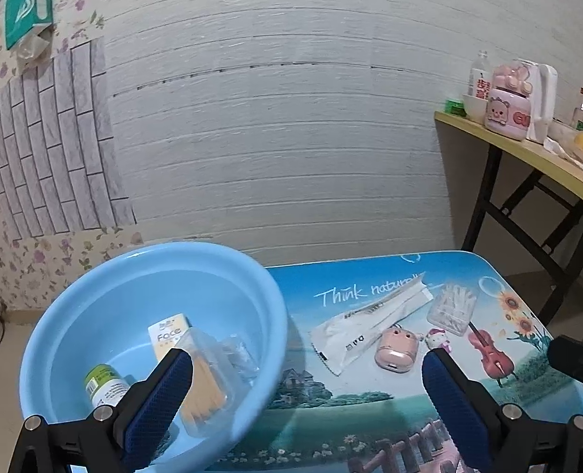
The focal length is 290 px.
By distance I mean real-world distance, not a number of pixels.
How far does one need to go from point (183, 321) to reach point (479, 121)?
2.448ft

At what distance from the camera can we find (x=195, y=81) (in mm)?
629

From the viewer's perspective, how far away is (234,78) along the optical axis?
2.092 ft

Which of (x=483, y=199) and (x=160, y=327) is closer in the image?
(x=160, y=327)

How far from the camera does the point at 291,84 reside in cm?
65.8

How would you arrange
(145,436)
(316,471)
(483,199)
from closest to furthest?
(145,436)
(316,471)
(483,199)

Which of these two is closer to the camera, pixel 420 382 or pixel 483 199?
pixel 420 382

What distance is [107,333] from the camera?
10.56 inches

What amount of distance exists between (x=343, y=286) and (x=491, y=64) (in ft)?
2.587

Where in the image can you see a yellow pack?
(195, 373)

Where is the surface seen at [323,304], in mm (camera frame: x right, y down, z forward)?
(40, 85, 352)

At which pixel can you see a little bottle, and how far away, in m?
[107,385], 0.194 m

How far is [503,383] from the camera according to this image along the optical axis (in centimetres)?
22.0

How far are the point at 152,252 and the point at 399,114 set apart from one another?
0.706 metres

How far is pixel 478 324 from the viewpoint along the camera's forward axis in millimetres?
301

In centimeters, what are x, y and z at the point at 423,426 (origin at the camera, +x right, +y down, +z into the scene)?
(11.9, 17.0, 19.9)

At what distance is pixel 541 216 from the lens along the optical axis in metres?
0.773

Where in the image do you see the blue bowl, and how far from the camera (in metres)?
(116, 307), 0.280 metres

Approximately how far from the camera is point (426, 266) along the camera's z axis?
412 mm

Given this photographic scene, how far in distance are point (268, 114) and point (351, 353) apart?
24.35 inches
